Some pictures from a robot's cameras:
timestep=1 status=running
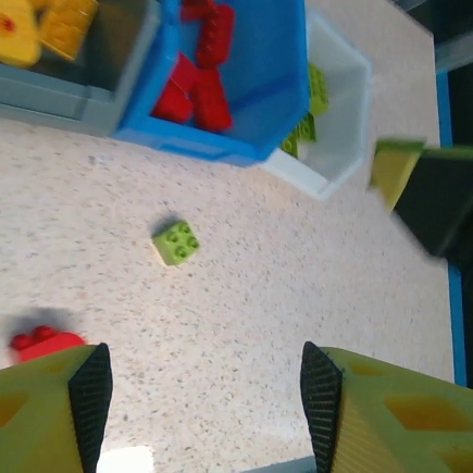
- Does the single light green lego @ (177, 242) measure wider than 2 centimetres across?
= Yes.
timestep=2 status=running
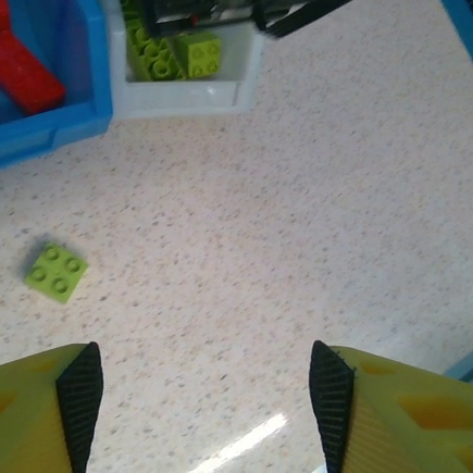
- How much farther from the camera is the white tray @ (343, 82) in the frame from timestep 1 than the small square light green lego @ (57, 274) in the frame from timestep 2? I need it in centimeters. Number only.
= 24.1
